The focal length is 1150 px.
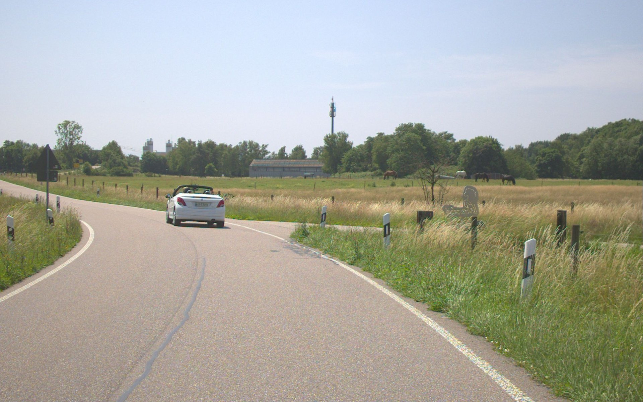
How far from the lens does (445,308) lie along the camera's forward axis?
14.8 metres

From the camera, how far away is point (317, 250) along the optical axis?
30174 mm

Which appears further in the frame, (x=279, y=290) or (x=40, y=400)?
(x=279, y=290)

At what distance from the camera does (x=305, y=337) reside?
12331 mm

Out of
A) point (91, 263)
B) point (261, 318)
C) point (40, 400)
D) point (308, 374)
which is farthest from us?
point (91, 263)

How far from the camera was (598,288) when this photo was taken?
15.0 meters

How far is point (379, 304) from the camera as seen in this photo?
644 inches

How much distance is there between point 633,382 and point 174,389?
11.9ft

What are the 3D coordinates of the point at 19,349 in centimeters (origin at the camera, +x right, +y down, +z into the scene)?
(-308, 156, 1181)

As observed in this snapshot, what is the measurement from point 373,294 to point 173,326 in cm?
524

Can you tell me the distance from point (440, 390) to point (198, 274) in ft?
40.6

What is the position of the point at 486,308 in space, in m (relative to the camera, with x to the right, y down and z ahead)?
(1.99, 1.32, 13.67)

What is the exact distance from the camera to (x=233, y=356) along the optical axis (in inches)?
426

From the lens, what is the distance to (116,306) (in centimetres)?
1578

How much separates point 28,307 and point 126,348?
17.0 ft

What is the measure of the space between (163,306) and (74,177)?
19.5 meters

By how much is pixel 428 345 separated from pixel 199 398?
147 inches

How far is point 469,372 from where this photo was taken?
1009 centimetres

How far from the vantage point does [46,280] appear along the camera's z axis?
66.4ft

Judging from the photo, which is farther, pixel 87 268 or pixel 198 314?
pixel 87 268

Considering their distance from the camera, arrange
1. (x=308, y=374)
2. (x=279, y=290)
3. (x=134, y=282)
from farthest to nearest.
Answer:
(x=134, y=282), (x=279, y=290), (x=308, y=374)

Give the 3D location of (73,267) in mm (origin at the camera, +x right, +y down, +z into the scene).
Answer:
(-5202, 1484, 24305)
